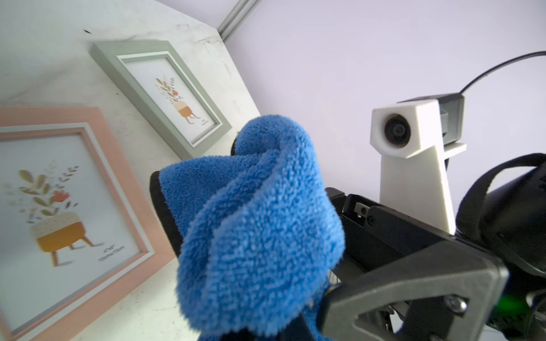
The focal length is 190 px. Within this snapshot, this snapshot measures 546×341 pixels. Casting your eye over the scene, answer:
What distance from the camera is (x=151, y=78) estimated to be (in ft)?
1.065

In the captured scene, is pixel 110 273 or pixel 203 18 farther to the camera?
pixel 203 18

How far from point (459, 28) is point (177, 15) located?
25.74 inches

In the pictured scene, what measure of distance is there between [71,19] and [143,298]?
0.353 meters

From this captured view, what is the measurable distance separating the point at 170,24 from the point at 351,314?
21.60 inches

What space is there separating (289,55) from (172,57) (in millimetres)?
346

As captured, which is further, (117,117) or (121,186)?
(117,117)

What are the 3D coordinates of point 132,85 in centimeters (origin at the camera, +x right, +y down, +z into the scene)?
(-20.2, -11.3, 28.0)

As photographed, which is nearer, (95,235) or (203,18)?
(95,235)

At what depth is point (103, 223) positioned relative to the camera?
0.203 m

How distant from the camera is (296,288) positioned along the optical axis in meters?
0.060

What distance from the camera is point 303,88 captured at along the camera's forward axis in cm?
59.2

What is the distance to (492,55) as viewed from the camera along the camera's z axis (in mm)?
428

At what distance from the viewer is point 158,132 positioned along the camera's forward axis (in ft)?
0.959

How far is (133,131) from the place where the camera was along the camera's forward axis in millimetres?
266

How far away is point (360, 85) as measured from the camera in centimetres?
53.8

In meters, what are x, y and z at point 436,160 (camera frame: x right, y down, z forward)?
(0.112, -0.005, 0.128)
